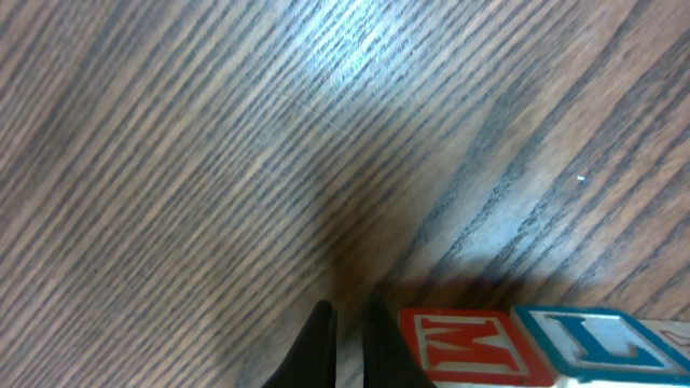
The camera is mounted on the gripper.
The spot at <368, 278> is less than 4cm from camera, true? -> no
What's the distance from my viewpoint to the spot at <350, 322>, in cm? Round it. -> 10
How much distance separates the camera from the spot at <146, 227>, in cm? Round it. -> 10
distance camera the spot at <67, 109>
(in cm) Round it. -> 10
From where this photo was taken, how far away is the spot at <261, 77>, in cm? Round it. -> 9
